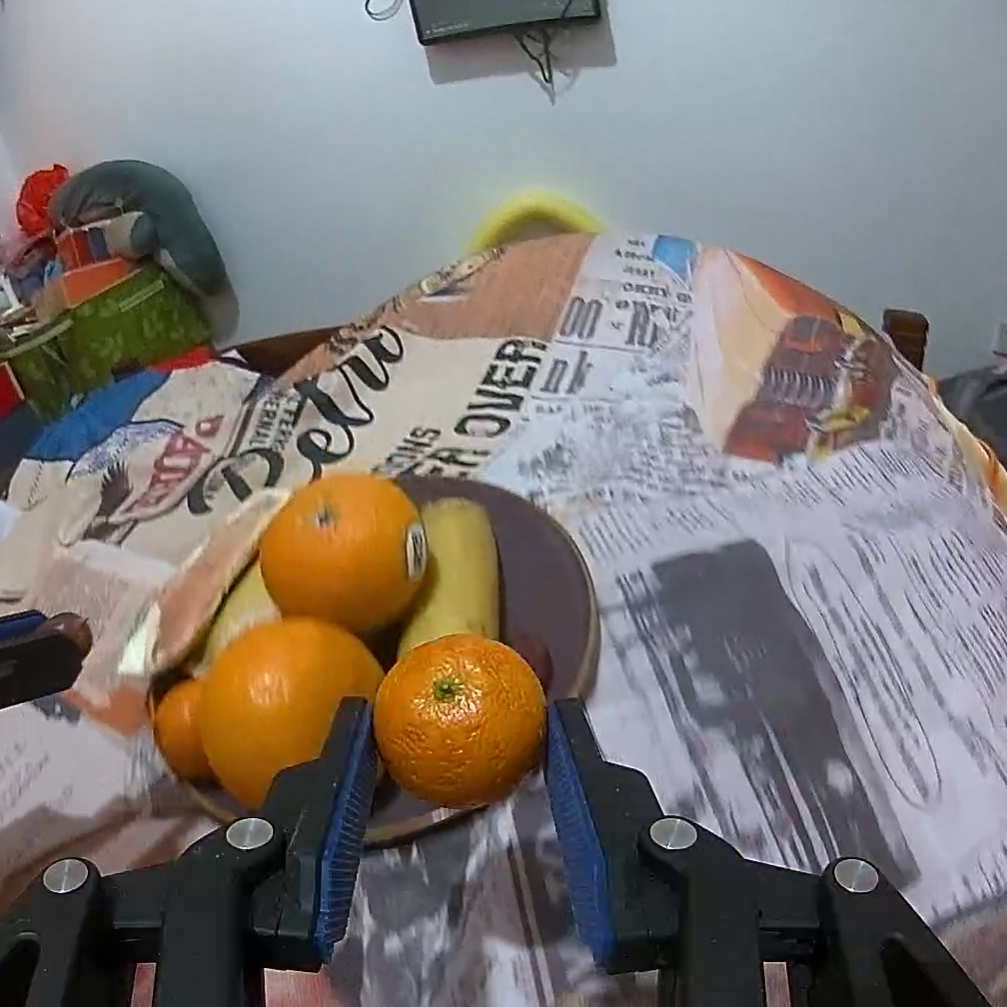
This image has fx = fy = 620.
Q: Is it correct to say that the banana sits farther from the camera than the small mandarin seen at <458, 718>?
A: yes
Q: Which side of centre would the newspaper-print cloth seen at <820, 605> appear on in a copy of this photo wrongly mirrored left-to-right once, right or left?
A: left
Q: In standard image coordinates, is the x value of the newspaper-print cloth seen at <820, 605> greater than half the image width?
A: yes
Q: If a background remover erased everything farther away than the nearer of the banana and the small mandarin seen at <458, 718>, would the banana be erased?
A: yes
